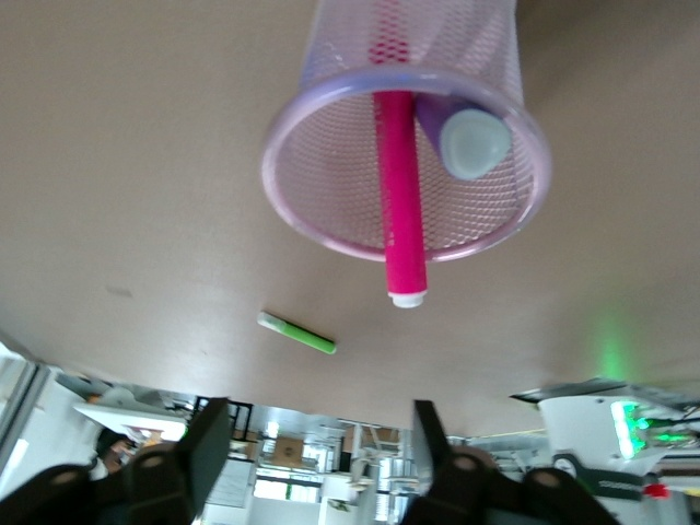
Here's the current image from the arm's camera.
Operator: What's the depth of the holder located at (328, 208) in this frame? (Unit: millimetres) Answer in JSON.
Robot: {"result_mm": 160}
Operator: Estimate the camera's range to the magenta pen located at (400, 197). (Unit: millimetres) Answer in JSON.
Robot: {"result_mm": 134}
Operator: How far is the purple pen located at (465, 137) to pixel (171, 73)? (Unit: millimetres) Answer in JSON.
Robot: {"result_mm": 185}
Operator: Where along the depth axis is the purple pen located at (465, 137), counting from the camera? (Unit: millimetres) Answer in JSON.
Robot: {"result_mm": 99}
